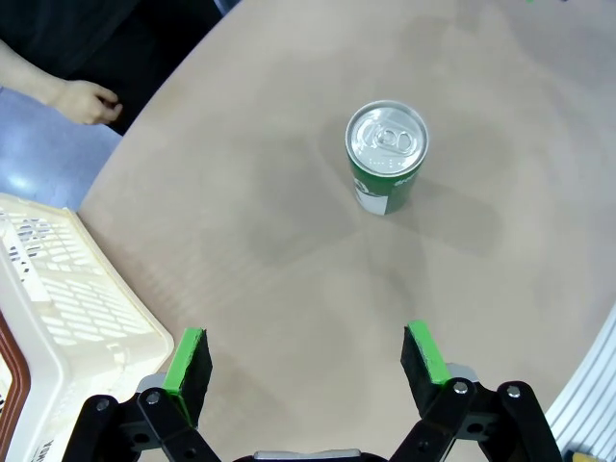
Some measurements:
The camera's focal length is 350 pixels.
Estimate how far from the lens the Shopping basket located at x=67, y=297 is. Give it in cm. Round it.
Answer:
Close to 27 cm.
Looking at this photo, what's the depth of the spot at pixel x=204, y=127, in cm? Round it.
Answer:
It's about 38 cm away.
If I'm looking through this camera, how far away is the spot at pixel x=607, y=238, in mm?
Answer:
Somewhere near 281 mm.
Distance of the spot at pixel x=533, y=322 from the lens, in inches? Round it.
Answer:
It's 11 in away.
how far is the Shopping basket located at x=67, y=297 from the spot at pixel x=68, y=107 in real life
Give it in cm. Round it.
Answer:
Looks like 36 cm.
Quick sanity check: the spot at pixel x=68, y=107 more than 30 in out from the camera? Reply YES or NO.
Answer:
NO.
